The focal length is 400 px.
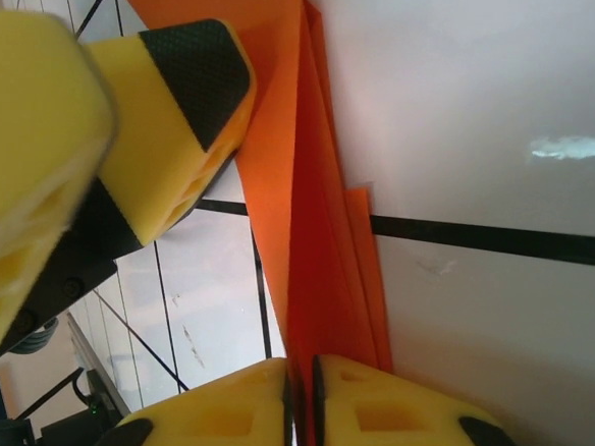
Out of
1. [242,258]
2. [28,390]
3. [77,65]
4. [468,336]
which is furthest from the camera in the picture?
[28,390]

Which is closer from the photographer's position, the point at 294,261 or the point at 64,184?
the point at 64,184

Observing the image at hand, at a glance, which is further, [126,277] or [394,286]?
[126,277]

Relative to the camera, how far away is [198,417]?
6.8cm

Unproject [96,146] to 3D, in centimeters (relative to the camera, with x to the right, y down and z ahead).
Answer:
(-2.4, -0.9, 4.7)

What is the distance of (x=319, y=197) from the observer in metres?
0.09

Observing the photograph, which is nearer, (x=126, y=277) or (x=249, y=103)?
(x=249, y=103)

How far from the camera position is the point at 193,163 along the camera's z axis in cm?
9.6

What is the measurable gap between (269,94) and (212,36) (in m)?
0.02

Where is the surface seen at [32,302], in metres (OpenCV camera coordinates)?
(-0.069, 0.021, 0.103)

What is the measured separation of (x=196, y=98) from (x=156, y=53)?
12mm

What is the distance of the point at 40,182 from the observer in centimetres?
4.4

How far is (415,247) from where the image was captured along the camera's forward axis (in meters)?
0.08

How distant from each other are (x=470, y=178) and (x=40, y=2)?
401 millimetres

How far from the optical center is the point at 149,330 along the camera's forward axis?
248 millimetres

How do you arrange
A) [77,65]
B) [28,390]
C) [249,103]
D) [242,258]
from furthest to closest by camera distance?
[28,390]
[242,258]
[249,103]
[77,65]

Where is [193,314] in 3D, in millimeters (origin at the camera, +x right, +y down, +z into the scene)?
(-47, 41, 179)

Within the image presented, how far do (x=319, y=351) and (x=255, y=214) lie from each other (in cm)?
3.9

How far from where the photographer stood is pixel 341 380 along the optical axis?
0.248ft

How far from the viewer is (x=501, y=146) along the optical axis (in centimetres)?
6.0

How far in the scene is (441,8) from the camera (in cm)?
6.3

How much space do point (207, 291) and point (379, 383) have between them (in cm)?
10.1

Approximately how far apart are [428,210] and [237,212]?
71mm
